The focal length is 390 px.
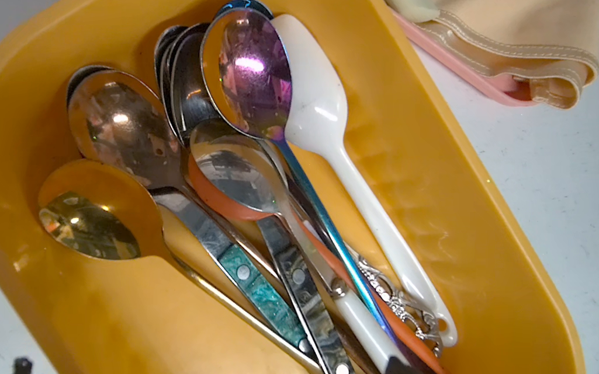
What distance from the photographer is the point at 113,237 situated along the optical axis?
144 millimetres

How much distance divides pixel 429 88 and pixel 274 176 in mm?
70

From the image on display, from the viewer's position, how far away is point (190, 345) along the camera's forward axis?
0.602 feet

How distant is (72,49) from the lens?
125mm

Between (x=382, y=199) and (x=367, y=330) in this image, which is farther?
(x=382, y=199)

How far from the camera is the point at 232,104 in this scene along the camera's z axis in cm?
16.4

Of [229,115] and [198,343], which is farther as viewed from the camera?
[198,343]

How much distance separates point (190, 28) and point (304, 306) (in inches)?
4.98

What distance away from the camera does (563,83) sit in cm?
26.9

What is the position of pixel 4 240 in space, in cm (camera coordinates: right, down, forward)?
(-8.9, 1.6, 10.4)

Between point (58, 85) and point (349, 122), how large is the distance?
134 millimetres

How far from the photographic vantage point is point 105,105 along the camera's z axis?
0.142 m

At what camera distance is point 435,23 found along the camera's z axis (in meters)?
0.252

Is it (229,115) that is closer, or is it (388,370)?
(388,370)

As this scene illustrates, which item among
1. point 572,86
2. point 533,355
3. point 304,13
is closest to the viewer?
point 304,13

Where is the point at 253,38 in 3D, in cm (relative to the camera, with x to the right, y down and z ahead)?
(-2.0, -6.0, 16.5)

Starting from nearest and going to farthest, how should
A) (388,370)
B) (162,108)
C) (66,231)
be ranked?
(388,370) < (66,231) < (162,108)

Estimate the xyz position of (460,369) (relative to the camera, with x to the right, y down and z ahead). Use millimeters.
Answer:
(80, 88, 234)

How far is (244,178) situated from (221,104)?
0.032 m

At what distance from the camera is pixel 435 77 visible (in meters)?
0.262

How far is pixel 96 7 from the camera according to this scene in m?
0.116

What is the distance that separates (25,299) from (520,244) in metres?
0.187

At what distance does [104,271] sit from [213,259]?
0.050 metres
